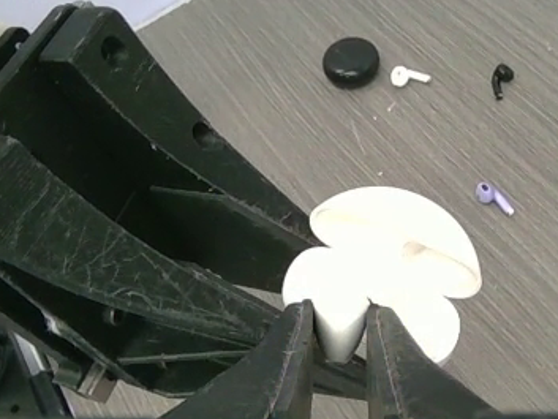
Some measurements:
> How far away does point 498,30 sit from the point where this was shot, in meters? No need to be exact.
About 0.53 meters
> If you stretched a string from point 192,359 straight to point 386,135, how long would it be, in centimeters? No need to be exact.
About 35 centimeters
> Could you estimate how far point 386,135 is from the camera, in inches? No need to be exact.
About 20 inches
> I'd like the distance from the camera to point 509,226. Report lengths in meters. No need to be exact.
About 0.44 meters
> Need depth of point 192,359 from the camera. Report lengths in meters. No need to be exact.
About 0.19 meters
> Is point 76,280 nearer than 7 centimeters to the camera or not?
No
